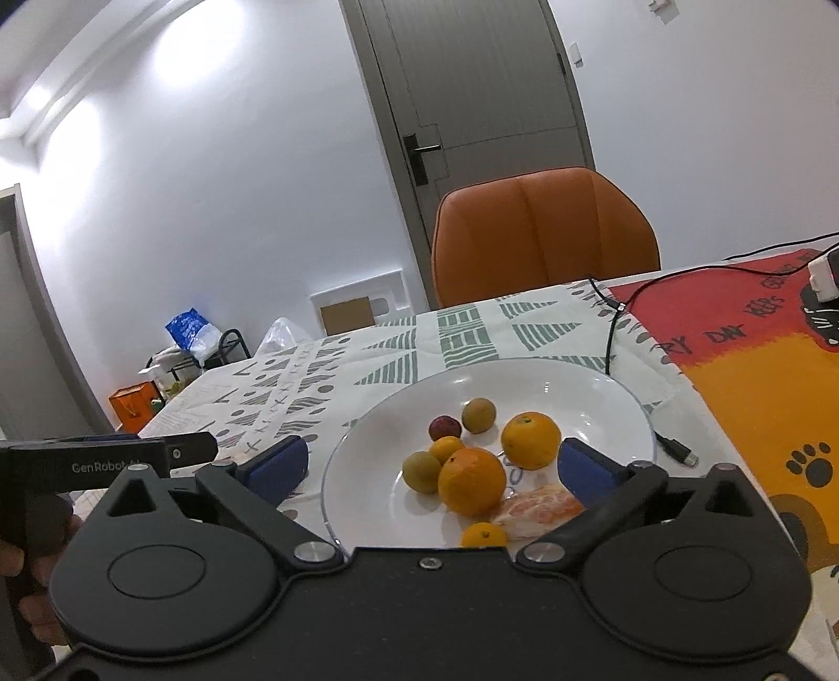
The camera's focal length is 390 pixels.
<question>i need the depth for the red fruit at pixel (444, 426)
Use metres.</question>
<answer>0.280 metres</answer>
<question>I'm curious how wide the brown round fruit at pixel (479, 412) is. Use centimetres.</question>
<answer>2.5 centimetres</answer>
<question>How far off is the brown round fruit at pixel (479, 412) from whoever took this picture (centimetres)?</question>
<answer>28.5 centimetres</answer>
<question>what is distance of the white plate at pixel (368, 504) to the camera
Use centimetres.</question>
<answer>23.2 centimetres</answer>
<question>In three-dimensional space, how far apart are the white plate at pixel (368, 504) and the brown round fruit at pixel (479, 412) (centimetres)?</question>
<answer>10.5 centimetres</answer>
